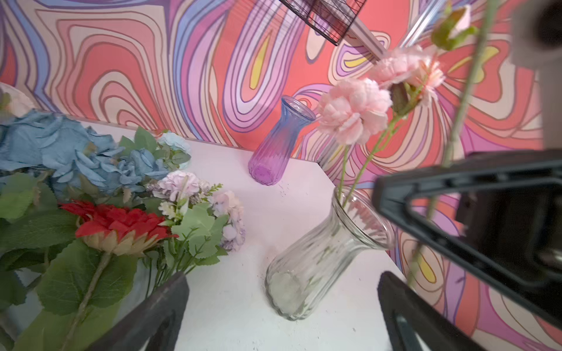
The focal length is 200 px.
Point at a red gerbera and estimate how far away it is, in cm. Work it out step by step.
Pixel: (118, 230)
Edge pixels: (112, 253), (118, 208)
Apparent size = √((118 - 112)² + (253 - 208)²) = 45 px
Physical size ≈ 4.3 cm
Distance from the camera = focal length · physical size / apparent size = 200 · 4.3 / 45 = 19.1 cm
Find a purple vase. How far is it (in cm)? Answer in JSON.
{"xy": [270, 157], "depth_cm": 53.1}
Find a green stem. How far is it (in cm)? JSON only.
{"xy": [106, 257], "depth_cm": 19.7}
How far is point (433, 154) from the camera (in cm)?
61.4
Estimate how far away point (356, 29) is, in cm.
56.7
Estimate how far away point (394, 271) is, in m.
0.58
